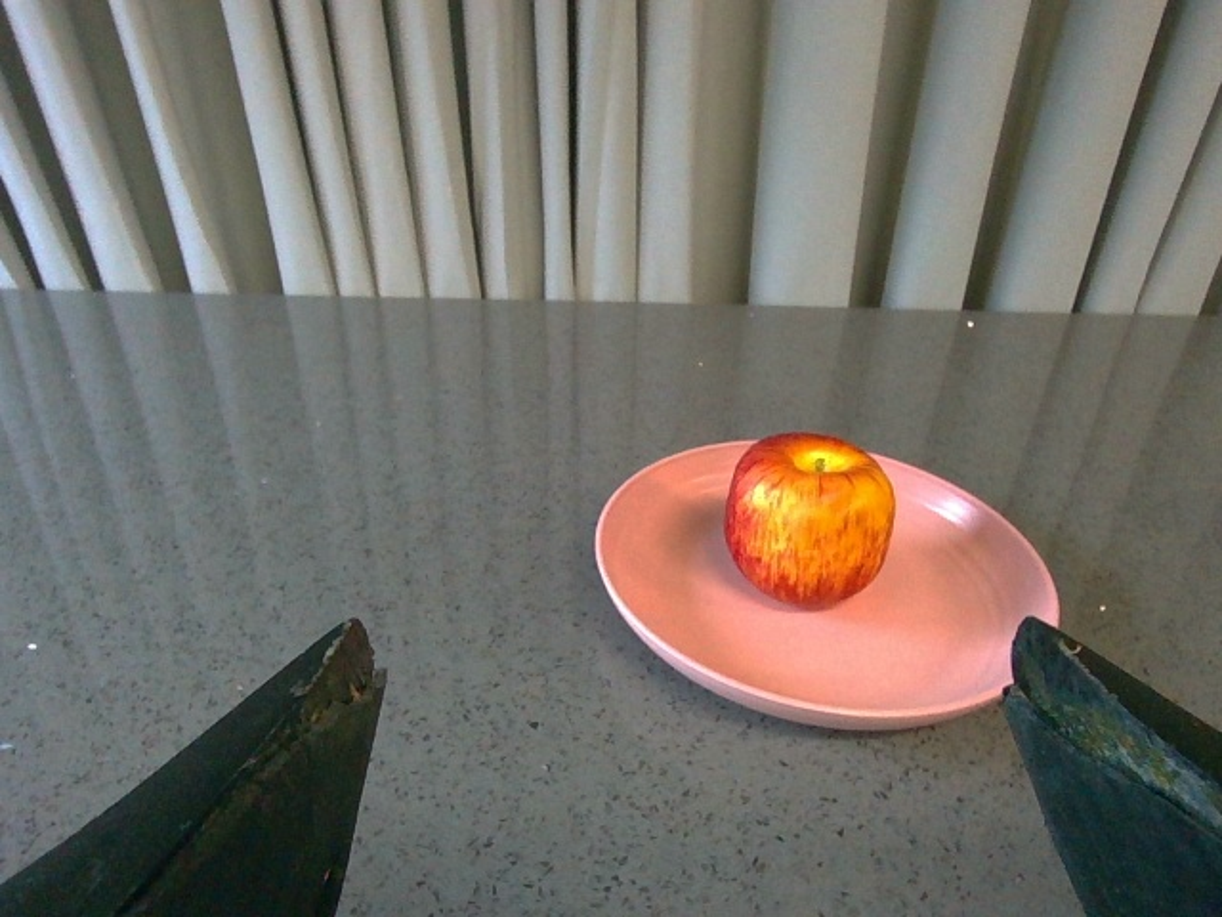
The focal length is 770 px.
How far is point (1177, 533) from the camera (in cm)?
40.5
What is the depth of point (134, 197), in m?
0.70
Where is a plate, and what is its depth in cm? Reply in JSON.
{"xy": [669, 595], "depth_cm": 34.0}
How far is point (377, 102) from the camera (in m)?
0.64
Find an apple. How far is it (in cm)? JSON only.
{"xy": [812, 518], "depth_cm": 30.1}
